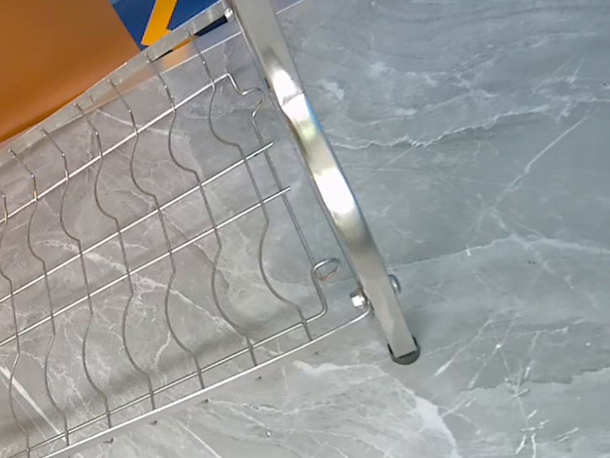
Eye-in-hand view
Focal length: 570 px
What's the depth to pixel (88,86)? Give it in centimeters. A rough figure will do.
58
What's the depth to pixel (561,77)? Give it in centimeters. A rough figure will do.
42
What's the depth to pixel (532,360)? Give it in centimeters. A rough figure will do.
35
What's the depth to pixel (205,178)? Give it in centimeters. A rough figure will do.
47
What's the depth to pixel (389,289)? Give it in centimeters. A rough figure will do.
29
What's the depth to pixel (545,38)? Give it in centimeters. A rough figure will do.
44
